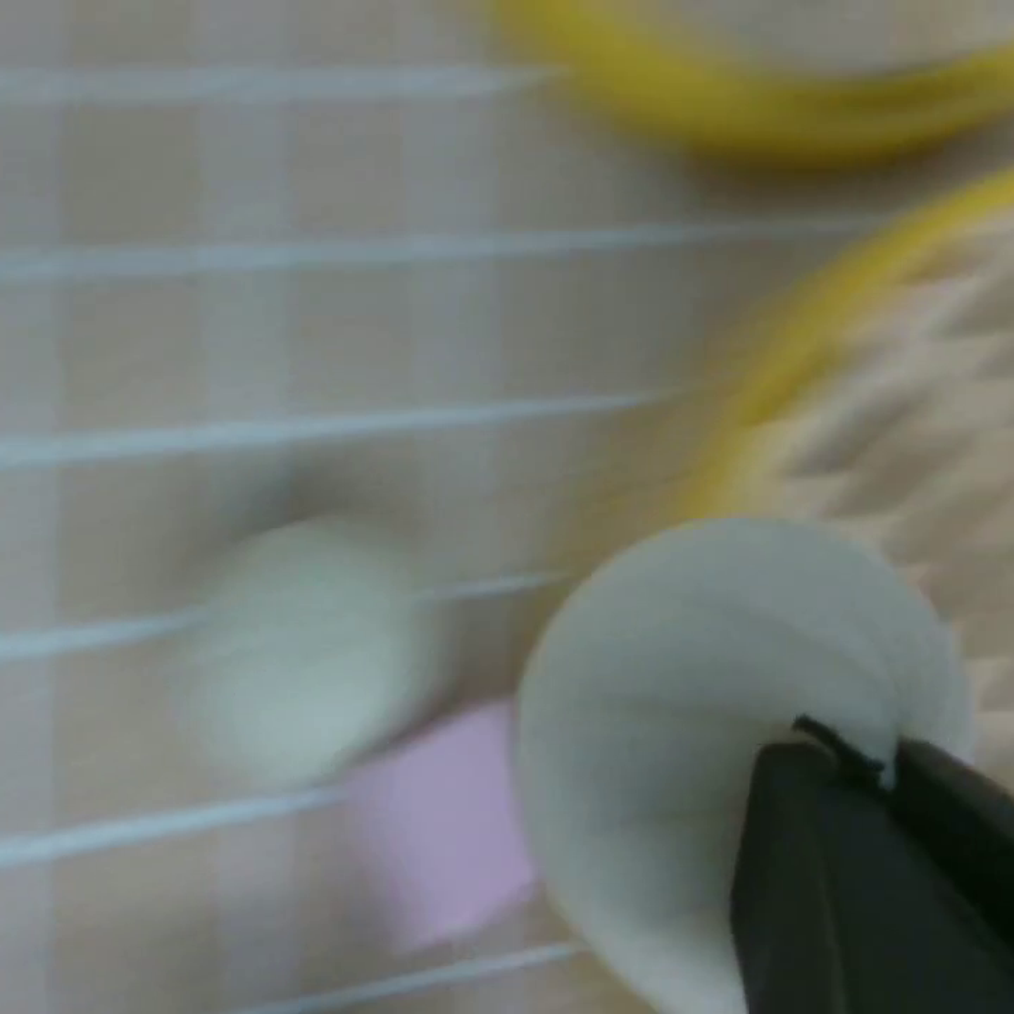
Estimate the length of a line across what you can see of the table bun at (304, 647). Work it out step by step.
Actual span ≈ 4.6 cm
Endpoints: (250, 539), (358, 754)
Apparent span = √((358 − 250)² + (754 − 539)²) = 241 px
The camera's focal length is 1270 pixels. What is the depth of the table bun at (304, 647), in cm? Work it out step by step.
Depth = focal length × actual span / apparent span = 1270 × 4.6 / 241 = 24.2 cm
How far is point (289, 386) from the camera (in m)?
0.280
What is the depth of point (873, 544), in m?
0.271
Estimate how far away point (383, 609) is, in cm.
24.6
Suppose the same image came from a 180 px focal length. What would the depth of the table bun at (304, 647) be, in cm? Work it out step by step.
Depth = focal length × actual span / apparent span = 180 × 4.6 / 241 = 3.4 cm
